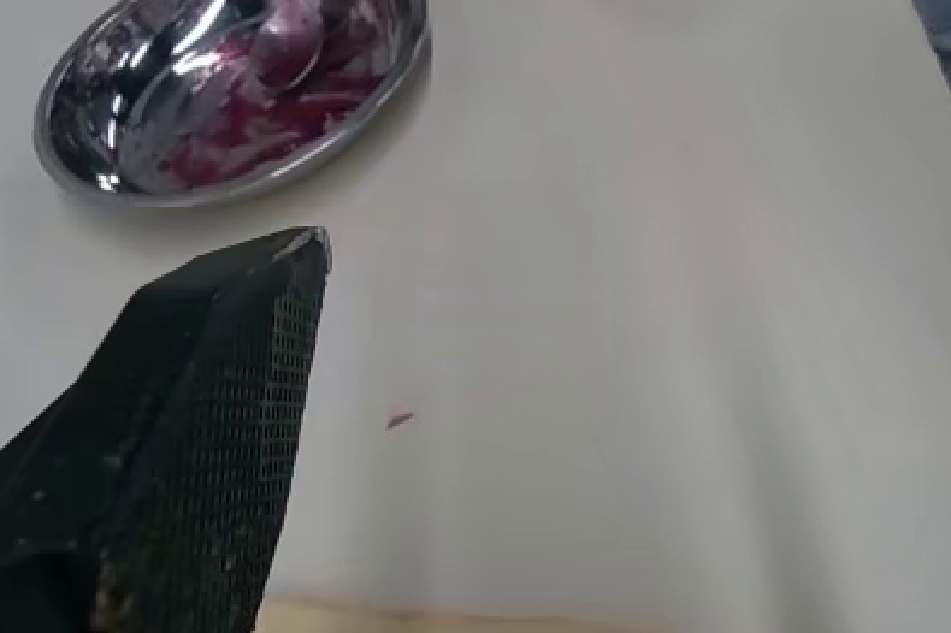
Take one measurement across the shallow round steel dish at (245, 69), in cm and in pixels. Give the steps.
Actual size ~ 13.8 cm
Endpoints: (36, 148), (424, 3)
Size in pixels = sqrt((424 - 36)**2 + (148 - 3)**2) = 414 px
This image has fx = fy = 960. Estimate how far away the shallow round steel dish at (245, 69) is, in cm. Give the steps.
Depth = focal length * actual size / size in pixels = 960 * 13.8 / 414 = 32.0 cm
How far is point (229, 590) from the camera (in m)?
0.07
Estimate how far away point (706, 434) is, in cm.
22.8
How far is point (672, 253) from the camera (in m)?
0.27
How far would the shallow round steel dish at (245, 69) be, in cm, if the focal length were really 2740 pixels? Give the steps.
Depth = focal length * actual size / size in pixels = 2740 * 13.8 / 414 = 91.3 cm
